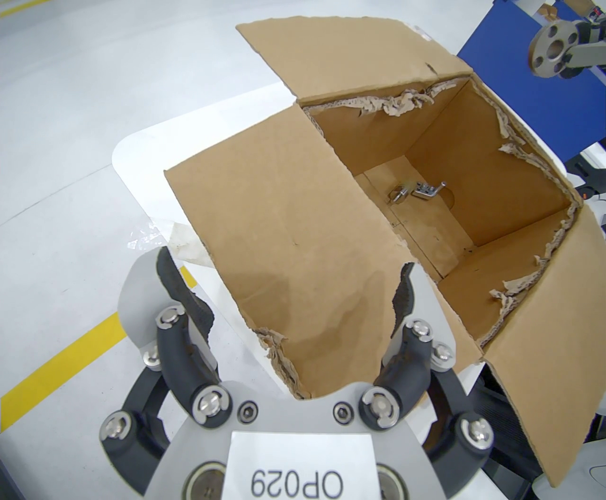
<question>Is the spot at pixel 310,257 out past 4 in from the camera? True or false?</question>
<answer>true</answer>
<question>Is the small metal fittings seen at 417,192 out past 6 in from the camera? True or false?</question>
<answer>true</answer>
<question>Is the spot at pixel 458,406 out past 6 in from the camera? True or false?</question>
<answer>false</answer>
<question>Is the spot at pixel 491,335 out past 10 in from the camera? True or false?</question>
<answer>false</answer>
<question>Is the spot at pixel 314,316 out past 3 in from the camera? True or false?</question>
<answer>true</answer>
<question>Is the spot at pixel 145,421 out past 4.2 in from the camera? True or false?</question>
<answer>false</answer>
